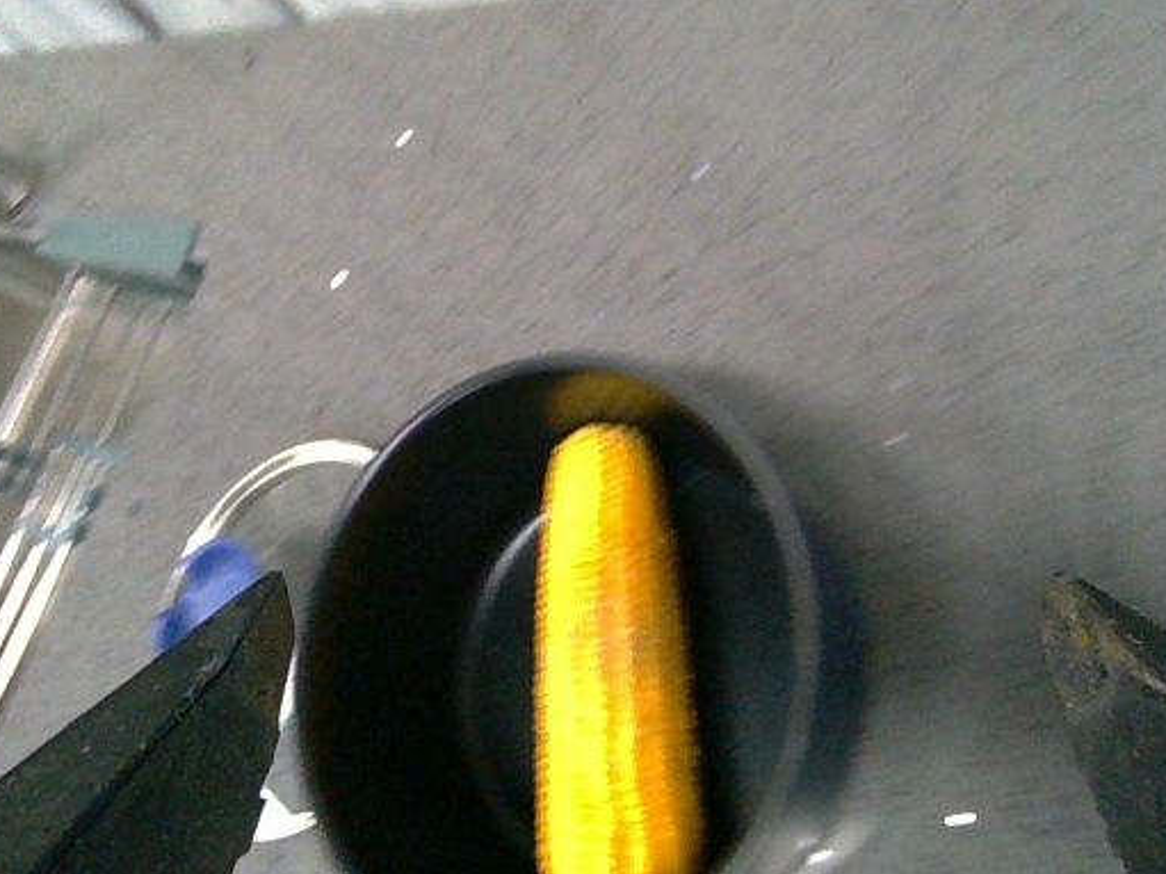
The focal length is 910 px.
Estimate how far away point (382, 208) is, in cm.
47.9
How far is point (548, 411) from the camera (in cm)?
31.5
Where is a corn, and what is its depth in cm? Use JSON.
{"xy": [619, 808], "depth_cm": 25.7}
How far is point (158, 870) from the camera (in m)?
0.075
